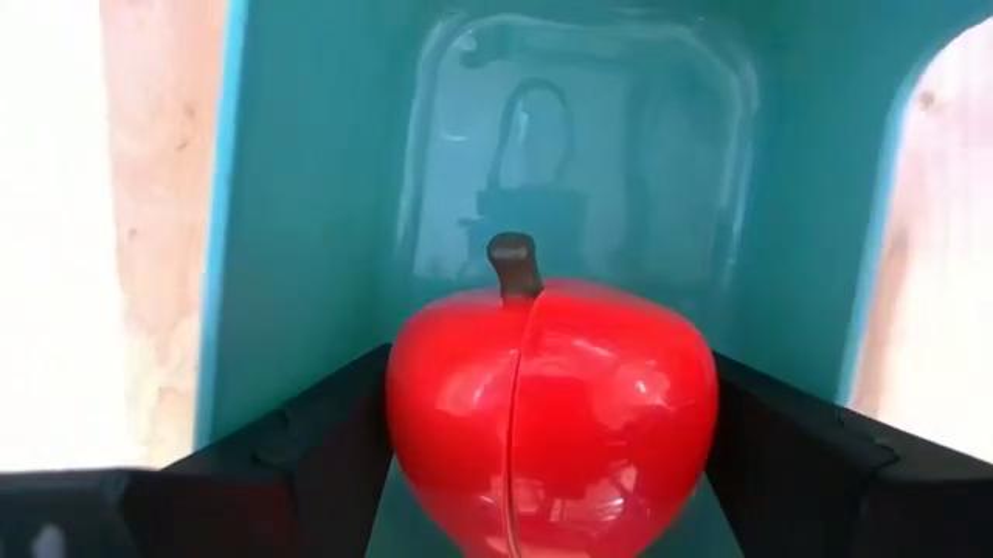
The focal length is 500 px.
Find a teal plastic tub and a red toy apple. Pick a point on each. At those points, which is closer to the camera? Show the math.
Teal plastic tub: pixel (663, 132), depth ~ 11.7 cm
Red toy apple: pixel (553, 378), depth ~ 7.0 cm
Comparison: 7.0 < 11.7
Closer: red toy apple
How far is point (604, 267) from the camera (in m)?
0.120
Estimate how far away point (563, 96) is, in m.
0.117
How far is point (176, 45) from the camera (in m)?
0.120
